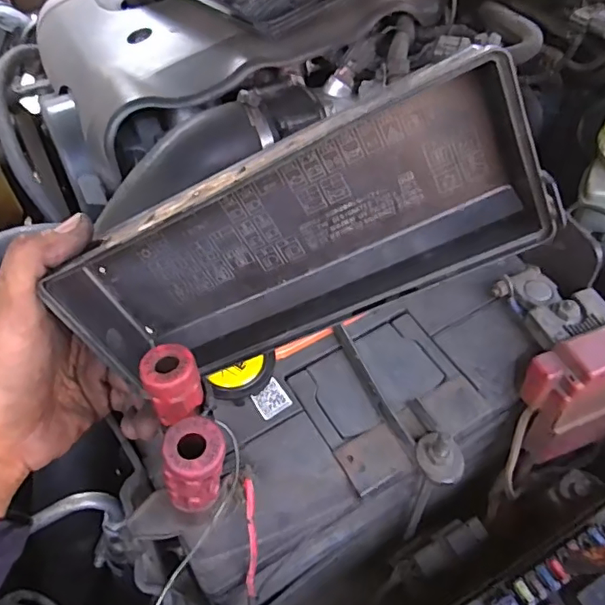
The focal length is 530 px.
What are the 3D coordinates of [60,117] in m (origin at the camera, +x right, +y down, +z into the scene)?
(-0.253, -0.194, 0.559)

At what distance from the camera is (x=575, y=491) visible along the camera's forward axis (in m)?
0.358

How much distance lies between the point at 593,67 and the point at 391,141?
0.420 m

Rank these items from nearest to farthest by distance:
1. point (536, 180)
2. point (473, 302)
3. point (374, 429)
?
point (536, 180)
point (374, 429)
point (473, 302)

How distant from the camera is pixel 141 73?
1.787 feet

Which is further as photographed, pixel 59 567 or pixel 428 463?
pixel 59 567

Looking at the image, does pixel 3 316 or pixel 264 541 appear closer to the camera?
pixel 3 316

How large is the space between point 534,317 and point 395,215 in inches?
5.18

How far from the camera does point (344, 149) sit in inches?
9.82

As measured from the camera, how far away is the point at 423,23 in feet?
1.837

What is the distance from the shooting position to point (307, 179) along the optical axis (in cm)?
25.9

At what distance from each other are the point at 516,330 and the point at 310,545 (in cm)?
19.5

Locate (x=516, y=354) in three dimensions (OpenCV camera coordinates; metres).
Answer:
(0.142, 0.035, 0.354)

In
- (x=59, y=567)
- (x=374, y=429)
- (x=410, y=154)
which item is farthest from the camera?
(x=59, y=567)

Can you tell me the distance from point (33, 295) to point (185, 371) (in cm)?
9.5

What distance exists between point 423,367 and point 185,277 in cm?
16.6

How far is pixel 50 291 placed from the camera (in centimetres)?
26.0

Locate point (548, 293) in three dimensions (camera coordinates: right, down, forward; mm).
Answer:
(165, -6, 357)

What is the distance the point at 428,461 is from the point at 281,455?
0.086m

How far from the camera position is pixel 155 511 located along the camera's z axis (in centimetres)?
29.1

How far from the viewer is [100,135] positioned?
1.647ft

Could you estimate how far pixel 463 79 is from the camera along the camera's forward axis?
0.233m
